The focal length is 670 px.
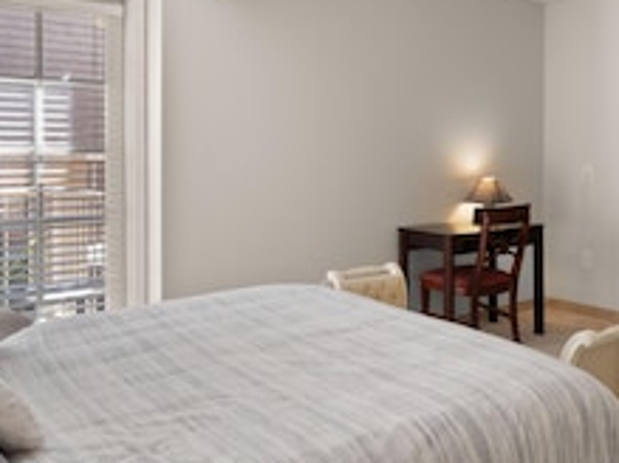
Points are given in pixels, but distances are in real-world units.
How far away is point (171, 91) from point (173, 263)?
918 mm

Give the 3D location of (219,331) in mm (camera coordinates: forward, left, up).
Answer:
(2164, 247, -300)

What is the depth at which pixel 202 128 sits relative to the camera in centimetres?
384

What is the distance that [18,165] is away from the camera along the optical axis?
3.65 metres

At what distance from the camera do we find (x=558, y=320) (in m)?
4.95

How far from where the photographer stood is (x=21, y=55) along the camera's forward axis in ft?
11.8

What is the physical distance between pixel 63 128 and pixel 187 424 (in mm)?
2630

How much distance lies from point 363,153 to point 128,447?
3.19m

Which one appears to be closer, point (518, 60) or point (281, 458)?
point (281, 458)

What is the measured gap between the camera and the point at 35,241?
12.1 ft

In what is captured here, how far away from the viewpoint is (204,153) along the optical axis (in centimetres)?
386

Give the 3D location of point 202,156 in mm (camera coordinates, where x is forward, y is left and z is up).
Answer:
(3854, 541, 425)

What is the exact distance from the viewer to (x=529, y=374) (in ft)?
5.13

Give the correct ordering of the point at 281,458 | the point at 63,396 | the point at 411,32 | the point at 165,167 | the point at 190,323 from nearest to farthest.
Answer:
the point at 281,458
the point at 63,396
the point at 190,323
the point at 165,167
the point at 411,32

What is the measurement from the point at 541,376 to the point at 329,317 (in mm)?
841

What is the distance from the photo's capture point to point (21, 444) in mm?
1385

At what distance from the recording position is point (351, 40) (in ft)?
14.0

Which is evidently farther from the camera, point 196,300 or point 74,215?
point 74,215

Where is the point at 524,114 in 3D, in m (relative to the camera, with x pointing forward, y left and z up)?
(5.11, -1.75, 0.95)

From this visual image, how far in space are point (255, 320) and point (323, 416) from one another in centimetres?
87

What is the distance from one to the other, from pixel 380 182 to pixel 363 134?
342 millimetres

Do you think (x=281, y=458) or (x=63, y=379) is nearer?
(x=281, y=458)

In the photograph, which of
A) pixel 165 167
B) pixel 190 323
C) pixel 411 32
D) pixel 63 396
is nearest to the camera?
pixel 63 396
